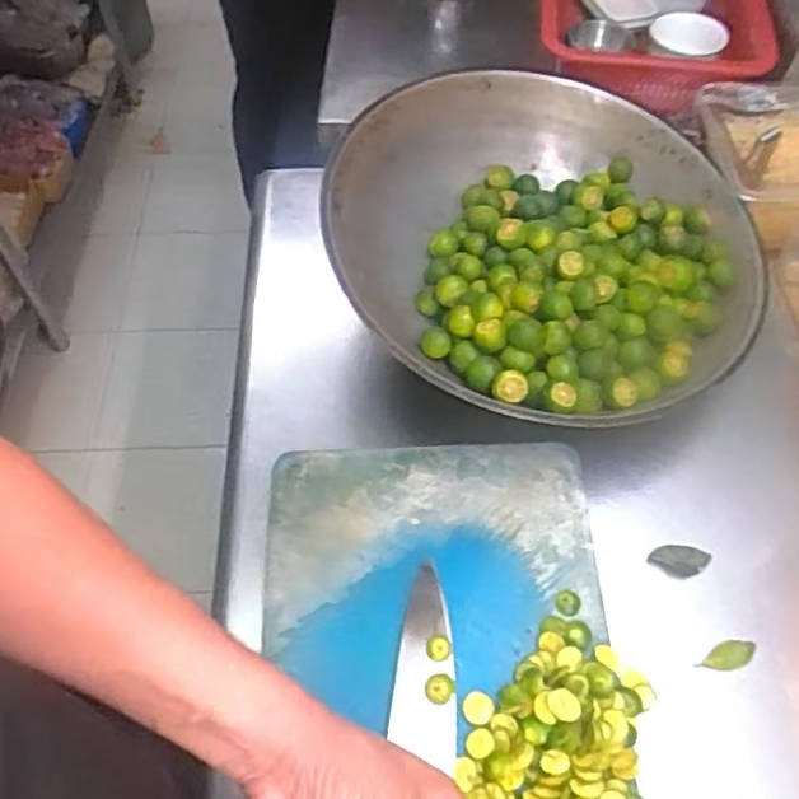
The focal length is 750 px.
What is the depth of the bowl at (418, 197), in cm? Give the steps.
Edges: (324, 248), (761, 248)
Physical size ≈ 38.1 cm
Size in pixels = 761 - 324 = 437 px
Depth = focal length * physical size / size in pixels = 750 * 38.1 / 437 = 65.4 cm
